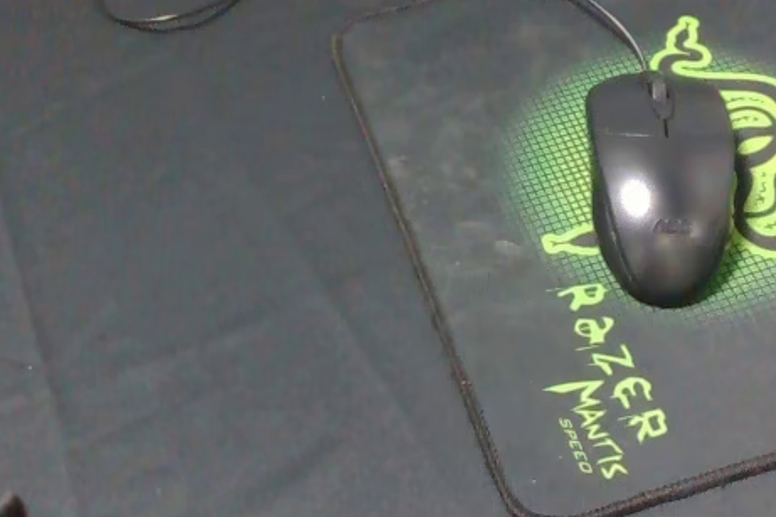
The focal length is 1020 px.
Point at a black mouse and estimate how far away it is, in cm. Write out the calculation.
Location: (664, 149)
Opposite edges: (593, 193), (732, 185)
Apparent size = √((732 − 593)² + (193 − 185)²) = 139 px
True size ≈ 5.3 cm
Distance = focal length × true size / apparent size = 1020 × 5.3 / 139 = 38.9 cm
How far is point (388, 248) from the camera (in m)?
0.428
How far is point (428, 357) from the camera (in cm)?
39.9
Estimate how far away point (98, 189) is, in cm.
45.2
